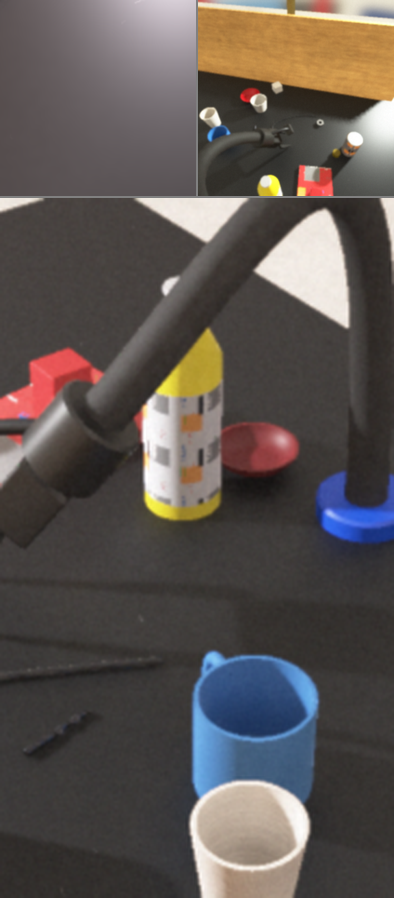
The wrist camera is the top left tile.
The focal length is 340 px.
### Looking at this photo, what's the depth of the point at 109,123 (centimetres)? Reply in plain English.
The point at 109,123 sits 14.6 cm from the camera.

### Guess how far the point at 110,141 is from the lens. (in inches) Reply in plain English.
The estimated depth of the point at 110,141 from the camera is 5.6 in.

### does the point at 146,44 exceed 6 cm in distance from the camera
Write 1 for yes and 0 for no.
1

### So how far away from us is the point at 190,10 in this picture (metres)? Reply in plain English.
Looking through the camera, the point at 190,10 is about 0.160 m away.

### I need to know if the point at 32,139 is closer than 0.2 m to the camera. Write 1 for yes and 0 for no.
1

